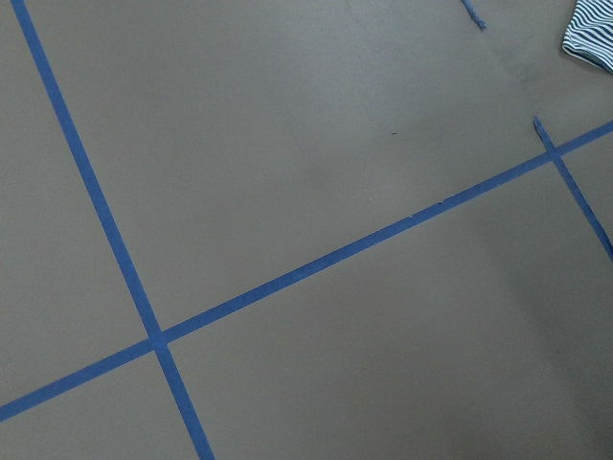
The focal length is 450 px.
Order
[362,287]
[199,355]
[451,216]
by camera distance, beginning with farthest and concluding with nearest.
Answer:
[451,216] → [362,287] → [199,355]

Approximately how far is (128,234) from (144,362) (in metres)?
0.101

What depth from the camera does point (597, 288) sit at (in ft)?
1.357

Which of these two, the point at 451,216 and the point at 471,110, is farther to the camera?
the point at 471,110

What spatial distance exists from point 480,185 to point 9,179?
0.404 meters

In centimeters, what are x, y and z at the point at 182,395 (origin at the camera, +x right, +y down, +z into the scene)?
(-9.4, 12.3, 33.7)

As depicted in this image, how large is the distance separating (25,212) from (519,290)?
16.56 inches

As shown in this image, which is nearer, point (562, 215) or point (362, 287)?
point (362, 287)

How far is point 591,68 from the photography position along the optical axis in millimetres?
471

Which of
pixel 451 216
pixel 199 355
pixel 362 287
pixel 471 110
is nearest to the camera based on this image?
pixel 199 355

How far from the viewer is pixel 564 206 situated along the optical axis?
1.402 ft

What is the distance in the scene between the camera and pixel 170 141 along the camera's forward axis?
0.379 m

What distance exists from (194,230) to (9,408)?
0.601 feet

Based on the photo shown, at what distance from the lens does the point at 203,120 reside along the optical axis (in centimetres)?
38.8

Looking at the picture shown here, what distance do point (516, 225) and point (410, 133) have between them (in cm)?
13.1

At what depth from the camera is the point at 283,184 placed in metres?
0.387

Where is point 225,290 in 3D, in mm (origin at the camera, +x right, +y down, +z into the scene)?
(-66, 47, 359)

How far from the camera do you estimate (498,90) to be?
1.460 ft

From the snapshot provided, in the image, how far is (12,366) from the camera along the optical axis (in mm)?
323

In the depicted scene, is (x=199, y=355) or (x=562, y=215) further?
(x=562, y=215)

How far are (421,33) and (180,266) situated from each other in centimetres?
32.6

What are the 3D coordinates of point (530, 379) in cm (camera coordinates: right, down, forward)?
(19.3, 12.7, 38.4)

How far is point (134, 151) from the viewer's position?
0.372 metres
